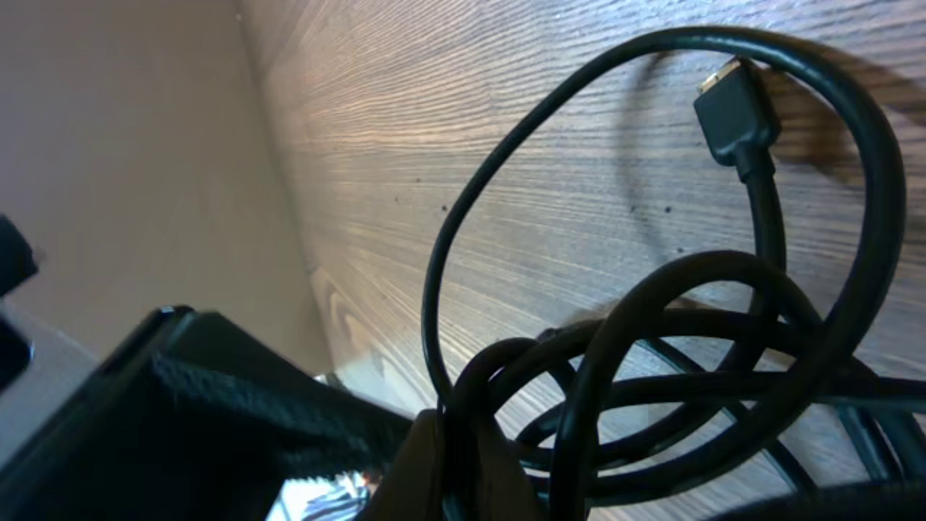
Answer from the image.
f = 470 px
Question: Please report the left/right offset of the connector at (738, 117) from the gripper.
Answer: 6.8 cm to the right.

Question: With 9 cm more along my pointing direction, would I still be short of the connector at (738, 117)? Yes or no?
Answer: No.

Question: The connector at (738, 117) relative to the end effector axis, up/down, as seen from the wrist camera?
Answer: 5.5 cm up.

